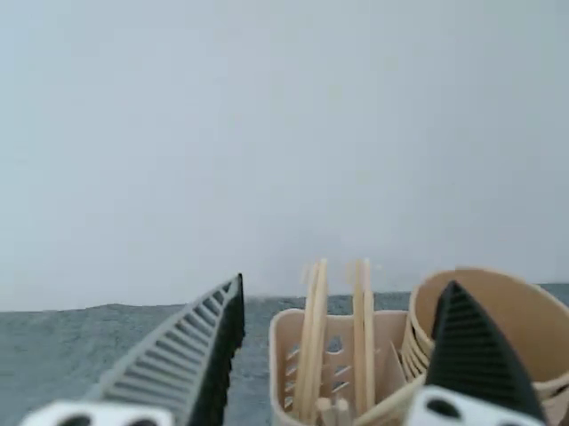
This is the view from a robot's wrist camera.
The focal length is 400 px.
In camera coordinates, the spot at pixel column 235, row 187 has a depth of 404 mm.
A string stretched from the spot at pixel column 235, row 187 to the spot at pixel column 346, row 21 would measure 181 mm.
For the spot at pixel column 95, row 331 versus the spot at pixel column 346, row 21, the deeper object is the spot at pixel column 95, row 331.
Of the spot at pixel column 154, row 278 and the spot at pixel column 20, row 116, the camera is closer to the spot at pixel column 20, row 116.
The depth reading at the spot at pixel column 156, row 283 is 445 mm.
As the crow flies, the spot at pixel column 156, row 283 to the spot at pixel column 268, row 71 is 257 mm.
